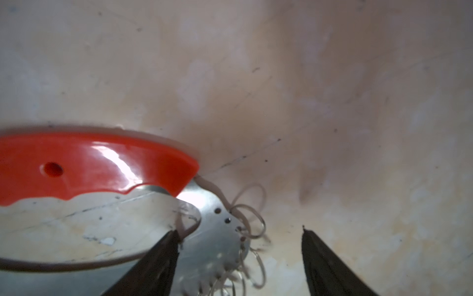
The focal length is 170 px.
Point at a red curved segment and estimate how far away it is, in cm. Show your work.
Position in the image: (63, 165)
Edge pixels: (96, 133), (99, 191)
Size in pixels = sqrt((99 - 96)**2 + (191 - 133)**2) = 58 px
Actual size ~ 2.6 cm
Distance from the camera = focal length * actual size / size in pixels = 170 * 2.6 / 58 = 7.6 cm
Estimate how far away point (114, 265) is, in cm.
9.8
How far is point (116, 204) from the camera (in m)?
0.086
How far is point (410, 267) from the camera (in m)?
0.169
